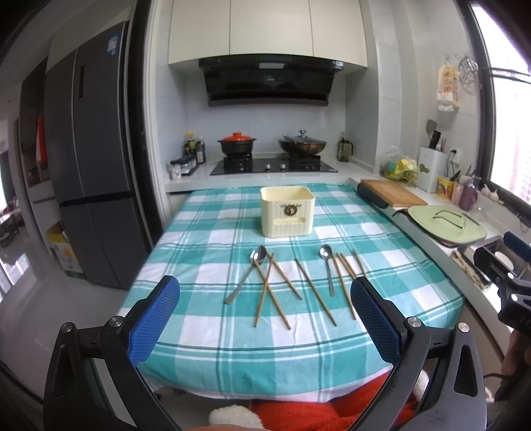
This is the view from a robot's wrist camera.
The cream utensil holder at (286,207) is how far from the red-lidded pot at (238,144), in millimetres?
Around 741 millimetres
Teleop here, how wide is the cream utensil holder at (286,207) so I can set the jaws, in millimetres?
Around 155 millimetres
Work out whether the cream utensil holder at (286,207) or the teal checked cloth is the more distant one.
The cream utensil holder
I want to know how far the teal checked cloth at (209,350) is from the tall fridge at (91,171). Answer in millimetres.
Around 1195 millimetres
